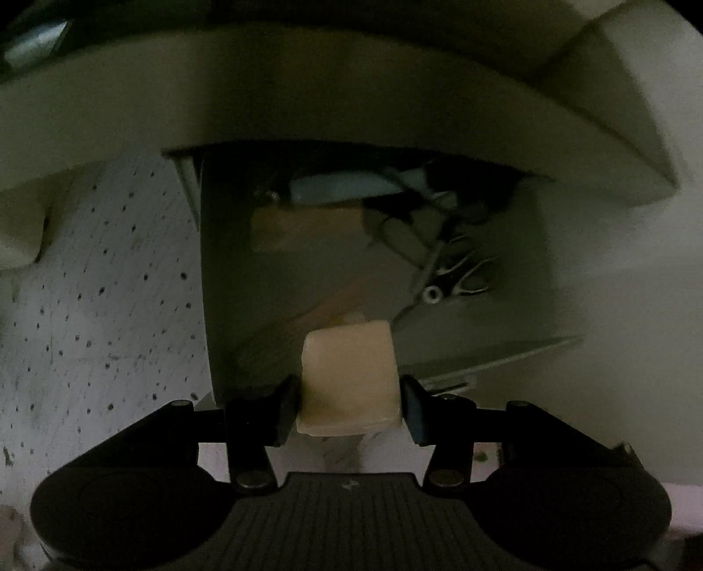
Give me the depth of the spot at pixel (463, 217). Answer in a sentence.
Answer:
The camera is separated from the spot at pixel (463, 217) by 45.2 cm.
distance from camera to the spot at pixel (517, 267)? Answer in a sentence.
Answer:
The distance between the lens and the spot at pixel (517, 267) is 44.1 cm.
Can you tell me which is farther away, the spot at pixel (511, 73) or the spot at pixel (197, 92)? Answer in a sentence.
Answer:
Of the spot at pixel (511, 73) and the spot at pixel (197, 92), the one with the larger depth is the spot at pixel (511, 73).
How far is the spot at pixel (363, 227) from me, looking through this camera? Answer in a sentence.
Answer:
The distance between the lens and the spot at pixel (363, 227) is 40.6 cm.
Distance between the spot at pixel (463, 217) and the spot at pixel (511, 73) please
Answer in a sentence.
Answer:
As the crow flies, the spot at pixel (463, 217) to the spot at pixel (511, 73) is 34.9 cm.
